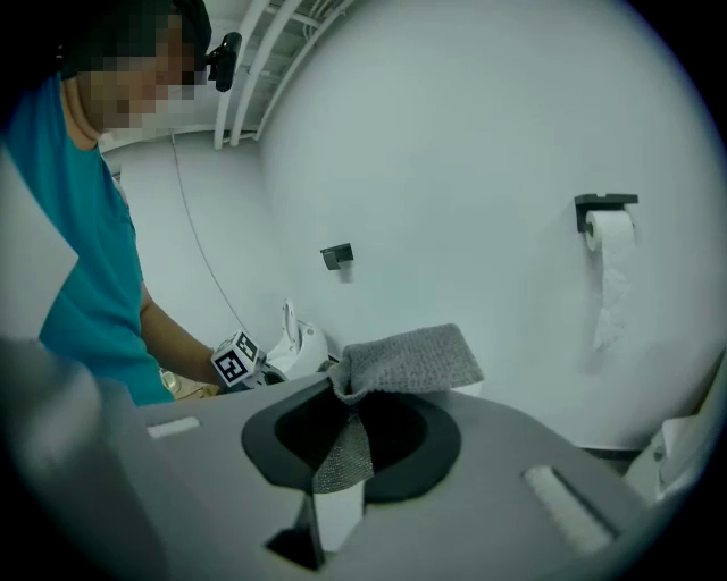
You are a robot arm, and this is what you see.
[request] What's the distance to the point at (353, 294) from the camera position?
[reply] 106.1cm.
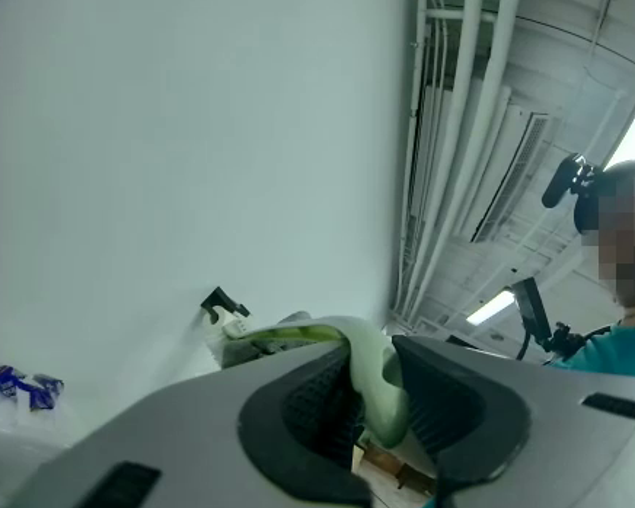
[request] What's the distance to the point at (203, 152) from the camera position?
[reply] 55.0cm.
